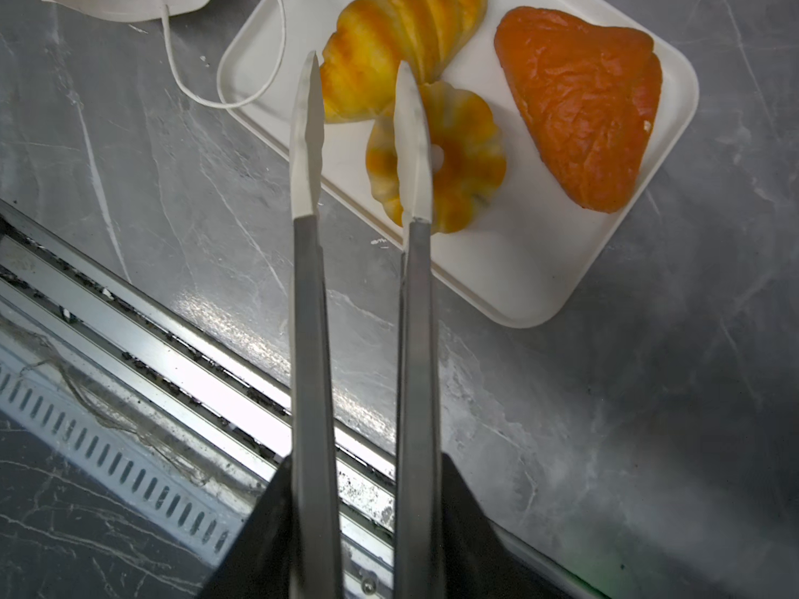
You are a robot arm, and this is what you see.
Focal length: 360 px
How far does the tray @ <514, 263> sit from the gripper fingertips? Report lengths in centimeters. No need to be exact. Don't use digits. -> Twenty-one centimetres
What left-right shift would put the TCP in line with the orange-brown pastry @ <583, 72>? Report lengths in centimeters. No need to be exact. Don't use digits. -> Right by fourteen centimetres
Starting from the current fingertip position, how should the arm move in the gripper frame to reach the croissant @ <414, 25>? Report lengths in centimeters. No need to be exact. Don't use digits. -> Right by four centimetres, then up by eleven centimetres, then forward by twenty-one centimetres
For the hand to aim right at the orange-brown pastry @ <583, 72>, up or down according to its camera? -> Up
